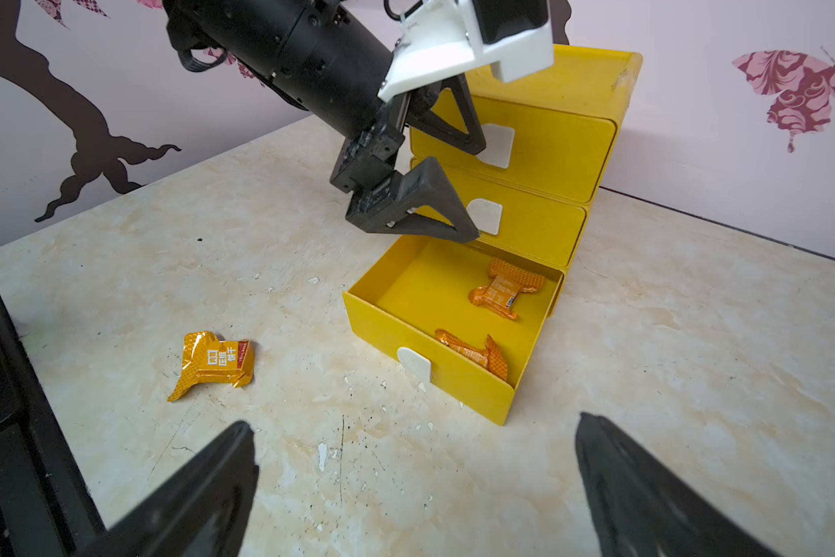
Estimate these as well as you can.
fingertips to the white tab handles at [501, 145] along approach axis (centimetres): 25
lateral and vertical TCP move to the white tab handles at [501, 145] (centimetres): right 7, then up 3
